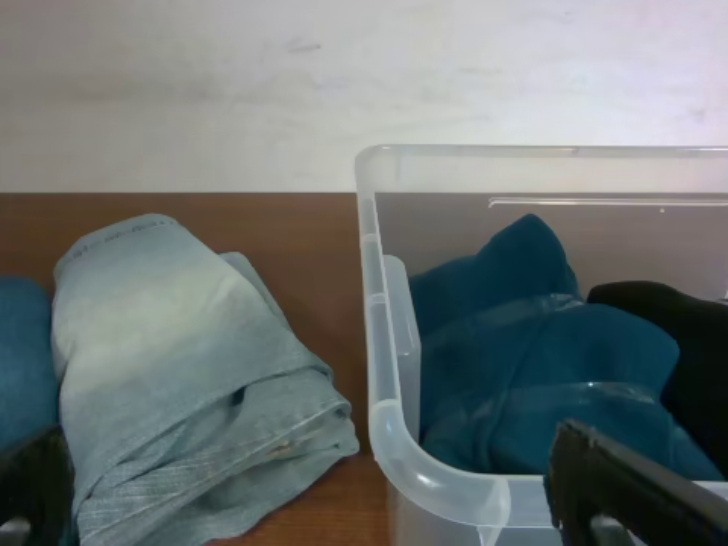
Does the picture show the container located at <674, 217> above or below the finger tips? Above.
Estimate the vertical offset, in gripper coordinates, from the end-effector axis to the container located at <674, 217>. Down 4.7 cm.
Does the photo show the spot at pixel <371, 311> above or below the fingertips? Above.
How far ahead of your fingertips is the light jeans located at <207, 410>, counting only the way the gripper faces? 13.1 cm.
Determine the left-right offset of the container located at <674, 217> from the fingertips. Right 26.3 cm.
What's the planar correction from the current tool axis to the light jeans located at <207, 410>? Left 5.6 cm; down 10.7 cm.
